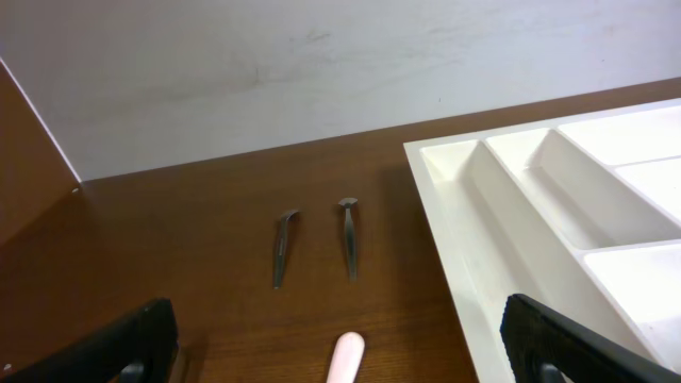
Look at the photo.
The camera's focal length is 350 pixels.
If the pink-handled utensil @ column 348, row 351 and the grey utensil @ column 346, row 202 were lined up directly in front of the lens without changing how far each is from it, which would be at least partly hidden, the pink-handled utensil @ column 348, row 351 or the grey utensil @ column 346, row 202?
=> the grey utensil
If this image loads line by line from the bottom up, which of the pink-handled utensil @ column 348, row 351 or the grey utensil @ column 346, row 202 appears on screen first?
=> the pink-handled utensil
Consider two claims. First: the grey utensil @ column 346, row 202 is farther from the lens than the pink-handled utensil @ column 348, row 351. Second: the pink-handled utensil @ column 348, row 351 is farther from the lens than the grey utensil @ column 346, row 202. Which one is correct, the second claim or the first claim?
=> the first claim
